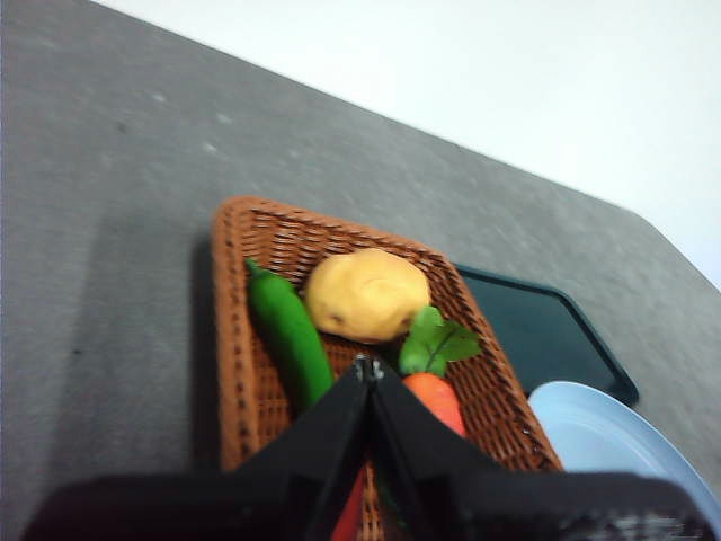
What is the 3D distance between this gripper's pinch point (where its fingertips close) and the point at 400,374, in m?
0.21

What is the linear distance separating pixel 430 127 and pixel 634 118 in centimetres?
39.9

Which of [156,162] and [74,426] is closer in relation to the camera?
[74,426]

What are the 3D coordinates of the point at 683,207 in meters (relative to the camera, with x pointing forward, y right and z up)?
(1.143, 0.699, 0.140)

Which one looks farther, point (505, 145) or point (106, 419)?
point (505, 145)

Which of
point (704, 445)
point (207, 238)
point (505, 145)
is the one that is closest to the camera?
point (207, 238)

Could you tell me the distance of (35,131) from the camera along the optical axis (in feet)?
1.25

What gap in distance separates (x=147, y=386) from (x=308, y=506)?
241 millimetres

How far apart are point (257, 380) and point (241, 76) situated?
1.550 ft

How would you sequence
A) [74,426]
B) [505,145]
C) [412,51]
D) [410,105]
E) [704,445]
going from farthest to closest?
1. [505,145]
2. [410,105]
3. [412,51]
4. [704,445]
5. [74,426]

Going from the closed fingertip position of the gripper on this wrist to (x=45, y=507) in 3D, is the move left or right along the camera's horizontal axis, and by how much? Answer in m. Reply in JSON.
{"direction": "left", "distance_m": 0.034}

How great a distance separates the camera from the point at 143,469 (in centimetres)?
24.5

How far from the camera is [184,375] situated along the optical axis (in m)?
0.29

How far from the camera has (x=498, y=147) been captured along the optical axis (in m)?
0.91

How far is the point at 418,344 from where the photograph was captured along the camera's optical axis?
32.6 centimetres

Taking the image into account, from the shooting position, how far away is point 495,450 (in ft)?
1.04

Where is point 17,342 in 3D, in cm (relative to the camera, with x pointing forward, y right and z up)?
(25.9, -17.7, -3.6)

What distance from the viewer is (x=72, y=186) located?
0.36 meters

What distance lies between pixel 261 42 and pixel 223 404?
593mm

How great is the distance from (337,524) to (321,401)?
24 mm

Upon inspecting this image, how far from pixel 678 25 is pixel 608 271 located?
1.426 feet

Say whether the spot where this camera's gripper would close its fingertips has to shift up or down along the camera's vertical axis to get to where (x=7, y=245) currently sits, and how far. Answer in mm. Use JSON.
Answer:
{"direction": "up", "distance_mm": 42}

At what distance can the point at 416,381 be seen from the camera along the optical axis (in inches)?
11.95

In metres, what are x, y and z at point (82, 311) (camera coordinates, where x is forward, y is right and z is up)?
(0.290, -0.161, -0.023)

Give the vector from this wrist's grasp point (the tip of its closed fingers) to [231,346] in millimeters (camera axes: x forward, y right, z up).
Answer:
(113, -66, -9)

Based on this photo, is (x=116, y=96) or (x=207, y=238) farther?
(x=116, y=96)

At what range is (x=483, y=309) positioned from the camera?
502 millimetres
